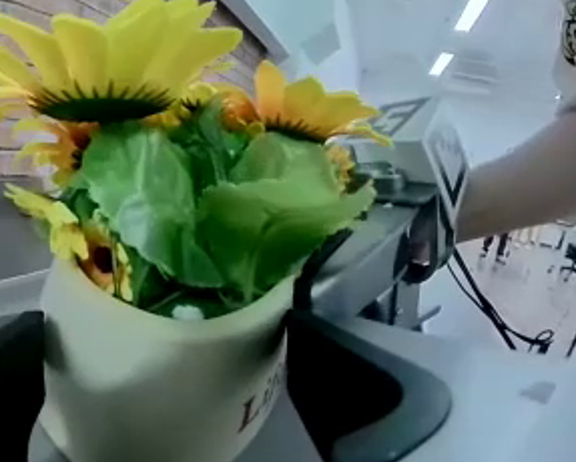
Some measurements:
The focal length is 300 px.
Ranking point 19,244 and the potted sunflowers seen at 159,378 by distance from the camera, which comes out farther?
point 19,244
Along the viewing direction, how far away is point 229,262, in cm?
8 centimeters
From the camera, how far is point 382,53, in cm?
452 centimeters
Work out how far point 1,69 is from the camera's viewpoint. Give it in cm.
4 centimeters
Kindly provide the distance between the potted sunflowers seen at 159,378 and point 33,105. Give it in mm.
81 millimeters
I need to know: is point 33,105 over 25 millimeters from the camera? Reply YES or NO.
YES
